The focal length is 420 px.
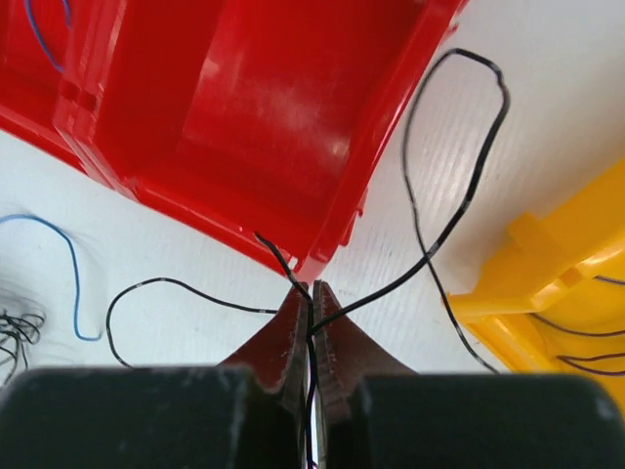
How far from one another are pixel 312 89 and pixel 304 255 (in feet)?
0.299

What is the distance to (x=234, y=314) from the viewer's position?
0.916 ft

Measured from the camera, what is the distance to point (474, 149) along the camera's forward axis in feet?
0.723

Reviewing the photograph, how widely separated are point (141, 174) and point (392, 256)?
0.143 meters

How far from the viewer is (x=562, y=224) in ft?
0.636

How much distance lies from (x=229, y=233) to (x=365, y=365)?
0.139 meters

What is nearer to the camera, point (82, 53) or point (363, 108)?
point (82, 53)

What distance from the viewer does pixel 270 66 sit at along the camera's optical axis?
22.2 cm

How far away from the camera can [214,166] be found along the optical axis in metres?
0.238

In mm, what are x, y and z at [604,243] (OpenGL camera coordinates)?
(105, -3, -151)

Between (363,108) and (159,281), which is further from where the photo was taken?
(159,281)

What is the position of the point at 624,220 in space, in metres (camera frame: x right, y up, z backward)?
(0.113, 0.005, -0.152)

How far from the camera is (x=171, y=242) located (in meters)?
0.270

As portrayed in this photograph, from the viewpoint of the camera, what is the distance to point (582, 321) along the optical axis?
23.6cm

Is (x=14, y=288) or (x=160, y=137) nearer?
(x=160, y=137)

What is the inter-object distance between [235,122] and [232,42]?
41mm

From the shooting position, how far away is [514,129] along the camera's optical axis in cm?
21.4

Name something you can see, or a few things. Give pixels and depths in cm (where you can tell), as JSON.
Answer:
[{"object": "red tray", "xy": [243, 117], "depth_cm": 23.2}, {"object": "yellow bin", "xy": [604, 283]}, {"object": "single black cable", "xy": [467, 195]}]
